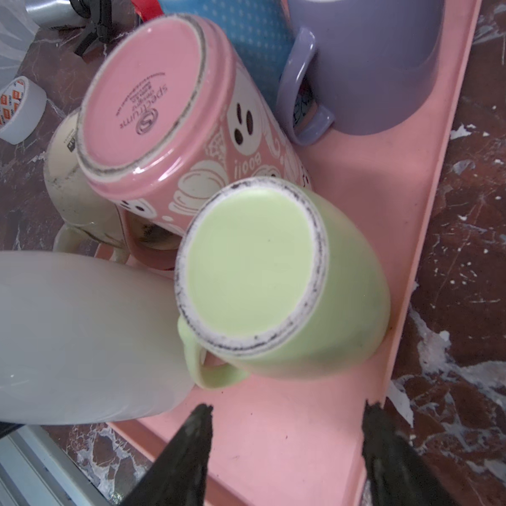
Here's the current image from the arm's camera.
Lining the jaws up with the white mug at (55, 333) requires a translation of 9 cm to the left and 1 cm up.
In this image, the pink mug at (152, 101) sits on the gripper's left.
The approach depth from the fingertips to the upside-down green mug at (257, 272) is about 2 cm.
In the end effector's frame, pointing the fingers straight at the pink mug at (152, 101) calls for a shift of 5 cm to the left and 9 cm up.
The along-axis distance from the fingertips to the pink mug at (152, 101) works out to 8 cm.
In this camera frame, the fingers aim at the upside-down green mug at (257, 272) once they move up.
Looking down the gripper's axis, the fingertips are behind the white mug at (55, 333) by 3 cm.
